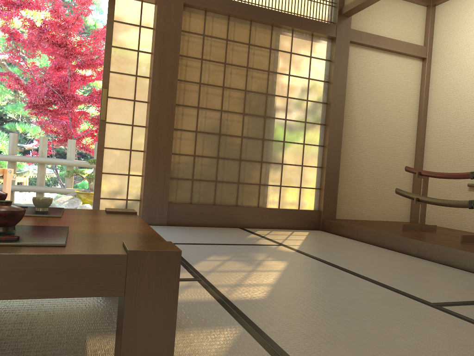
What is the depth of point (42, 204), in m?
1.609
